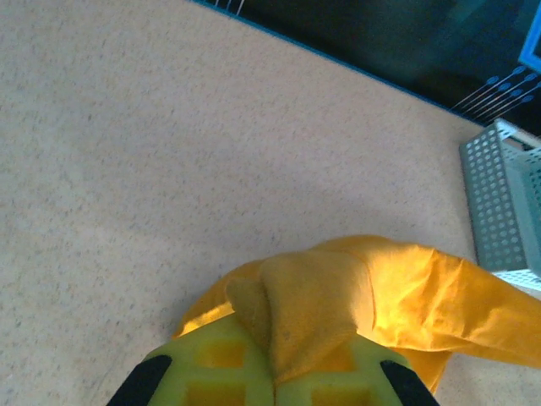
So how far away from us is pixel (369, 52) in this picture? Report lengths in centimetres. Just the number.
59.9
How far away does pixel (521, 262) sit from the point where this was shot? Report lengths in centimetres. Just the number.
49.6
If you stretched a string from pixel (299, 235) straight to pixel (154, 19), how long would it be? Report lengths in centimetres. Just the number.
36.1
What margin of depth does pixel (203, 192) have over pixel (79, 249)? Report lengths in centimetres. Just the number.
7.6
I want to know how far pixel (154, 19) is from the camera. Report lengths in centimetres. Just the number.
45.5
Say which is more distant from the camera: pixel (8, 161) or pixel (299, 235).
pixel (299, 235)
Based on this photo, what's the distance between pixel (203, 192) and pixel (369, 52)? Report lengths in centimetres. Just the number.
42.3
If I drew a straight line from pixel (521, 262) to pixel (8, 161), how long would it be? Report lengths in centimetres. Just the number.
67.7
